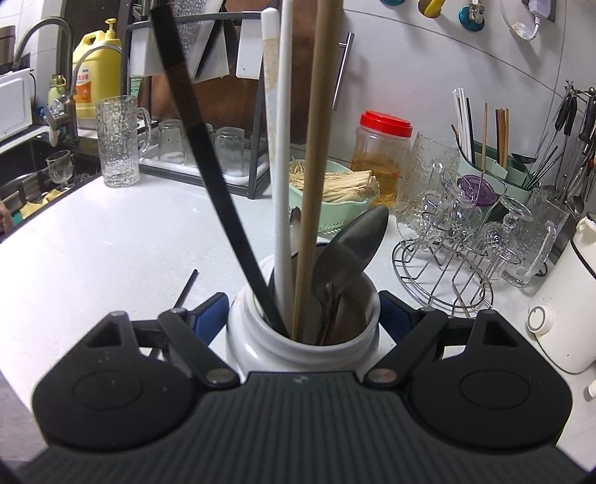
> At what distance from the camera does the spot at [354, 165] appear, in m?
Close to 0.458 m.
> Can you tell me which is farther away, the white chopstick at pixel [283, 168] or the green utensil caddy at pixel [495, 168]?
That's the green utensil caddy.
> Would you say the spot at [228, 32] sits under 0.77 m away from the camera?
Yes.
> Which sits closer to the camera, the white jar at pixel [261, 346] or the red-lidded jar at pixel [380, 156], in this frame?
The white jar is nearer.
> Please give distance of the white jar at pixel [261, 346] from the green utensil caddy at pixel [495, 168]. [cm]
That's roughly 48.6 cm.
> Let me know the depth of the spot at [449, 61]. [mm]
Estimated at 388 mm.
